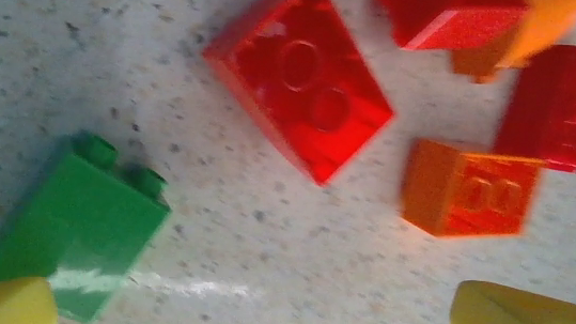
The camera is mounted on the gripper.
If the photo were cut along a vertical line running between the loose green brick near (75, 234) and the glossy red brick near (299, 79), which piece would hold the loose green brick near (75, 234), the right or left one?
left

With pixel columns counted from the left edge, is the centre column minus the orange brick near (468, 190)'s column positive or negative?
negative

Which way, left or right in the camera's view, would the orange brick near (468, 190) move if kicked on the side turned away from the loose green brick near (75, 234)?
left

